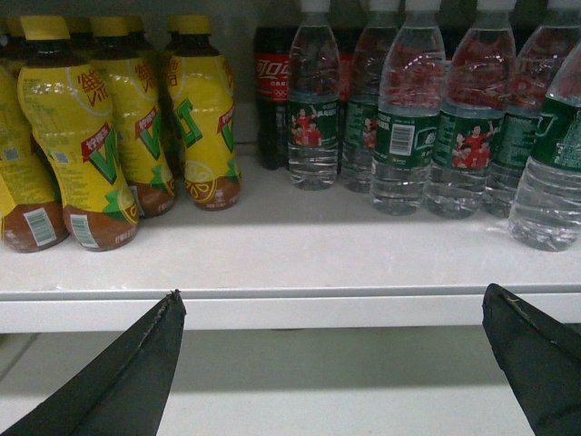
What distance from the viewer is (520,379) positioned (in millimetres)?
86

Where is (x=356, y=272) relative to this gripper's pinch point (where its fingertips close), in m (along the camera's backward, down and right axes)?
(-0.233, 0.018, 0.044)

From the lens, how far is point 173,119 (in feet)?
1.358

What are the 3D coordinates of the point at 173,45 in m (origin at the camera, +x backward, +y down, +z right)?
(-0.369, -0.189, -0.129)

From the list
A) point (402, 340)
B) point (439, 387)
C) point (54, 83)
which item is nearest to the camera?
point (54, 83)

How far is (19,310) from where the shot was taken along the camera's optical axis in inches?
11.99

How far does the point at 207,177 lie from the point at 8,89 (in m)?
0.186

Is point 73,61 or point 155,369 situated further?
point 73,61

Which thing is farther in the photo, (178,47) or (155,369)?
(178,47)

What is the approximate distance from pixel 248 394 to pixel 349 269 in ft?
0.918

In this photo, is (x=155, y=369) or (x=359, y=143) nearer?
(x=155, y=369)

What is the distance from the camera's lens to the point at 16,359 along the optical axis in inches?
20.34

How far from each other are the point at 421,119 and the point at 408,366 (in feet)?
1.194

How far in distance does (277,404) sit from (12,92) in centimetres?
45.4

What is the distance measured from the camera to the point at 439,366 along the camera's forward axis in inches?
21.05

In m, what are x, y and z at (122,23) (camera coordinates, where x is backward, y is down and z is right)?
(-0.331, -0.192, -0.164)

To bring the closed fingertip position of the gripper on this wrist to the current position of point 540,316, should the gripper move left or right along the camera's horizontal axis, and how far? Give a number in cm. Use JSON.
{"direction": "right", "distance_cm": 4.8}

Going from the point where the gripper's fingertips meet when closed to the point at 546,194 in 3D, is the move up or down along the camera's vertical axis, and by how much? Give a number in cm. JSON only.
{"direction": "up", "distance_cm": 5.4}

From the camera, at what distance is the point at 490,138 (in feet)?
1.173

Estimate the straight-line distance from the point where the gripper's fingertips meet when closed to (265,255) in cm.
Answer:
25.9

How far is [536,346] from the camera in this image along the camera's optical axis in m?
0.080

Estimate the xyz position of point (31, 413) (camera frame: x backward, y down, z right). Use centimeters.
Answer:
(-6.0, 3.1, -4.5)

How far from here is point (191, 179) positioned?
0.410m

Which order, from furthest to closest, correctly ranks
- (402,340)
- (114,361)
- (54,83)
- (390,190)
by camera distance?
(402,340) → (390,190) → (54,83) → (114,361)

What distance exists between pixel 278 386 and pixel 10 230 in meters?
0.373

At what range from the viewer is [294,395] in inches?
19.62

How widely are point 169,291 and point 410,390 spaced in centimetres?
37.2
